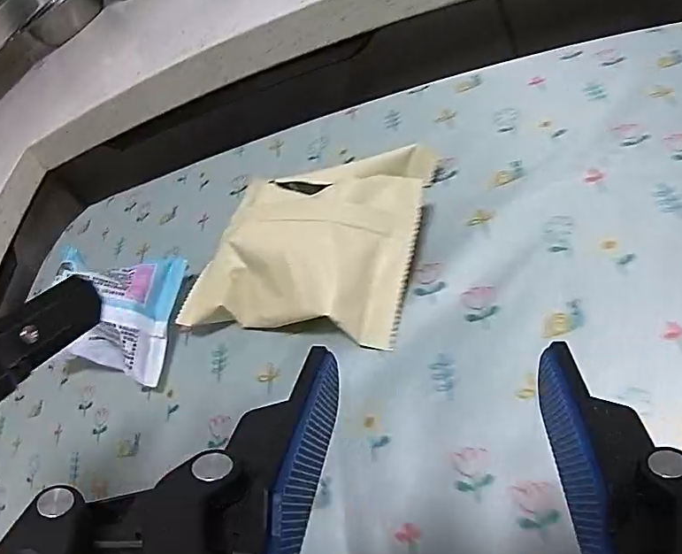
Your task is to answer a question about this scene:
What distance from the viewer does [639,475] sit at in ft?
0.230

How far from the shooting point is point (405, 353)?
0.251 metres

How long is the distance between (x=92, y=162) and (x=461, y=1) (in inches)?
15.90

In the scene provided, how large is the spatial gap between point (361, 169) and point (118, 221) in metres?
0.276

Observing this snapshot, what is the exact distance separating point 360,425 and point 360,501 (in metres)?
0.036

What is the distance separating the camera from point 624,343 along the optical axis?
201 millimetres

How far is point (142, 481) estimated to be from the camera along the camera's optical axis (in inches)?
11.17

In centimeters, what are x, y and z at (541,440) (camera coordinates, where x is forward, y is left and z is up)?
(19.8, -7.6, -6.5)

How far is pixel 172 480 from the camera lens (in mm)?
80

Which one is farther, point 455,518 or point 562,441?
point 455,518

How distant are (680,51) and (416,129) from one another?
18.1 cm

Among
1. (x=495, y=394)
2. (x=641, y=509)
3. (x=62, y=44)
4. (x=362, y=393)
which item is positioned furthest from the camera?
(x=62, y=44)

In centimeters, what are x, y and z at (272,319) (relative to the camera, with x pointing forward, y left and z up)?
(28.6, 3.6, -2.3)

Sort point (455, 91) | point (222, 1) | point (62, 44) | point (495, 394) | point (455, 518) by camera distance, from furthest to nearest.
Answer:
point (62, 44) → point (222, 1) → point (455, 91) → point (495, 394) → point (455, 518)

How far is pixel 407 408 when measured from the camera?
235 millimetres

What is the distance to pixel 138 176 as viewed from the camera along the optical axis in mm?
535

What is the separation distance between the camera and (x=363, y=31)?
394 mm

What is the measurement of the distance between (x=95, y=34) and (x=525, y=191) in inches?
28.09

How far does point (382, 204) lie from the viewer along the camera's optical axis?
27.2cm

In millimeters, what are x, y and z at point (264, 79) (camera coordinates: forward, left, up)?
(440, 69, 164)

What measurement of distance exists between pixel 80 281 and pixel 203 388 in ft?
0.462

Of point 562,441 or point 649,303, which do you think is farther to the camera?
point 649,303

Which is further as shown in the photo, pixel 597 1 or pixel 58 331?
pixel 597 1
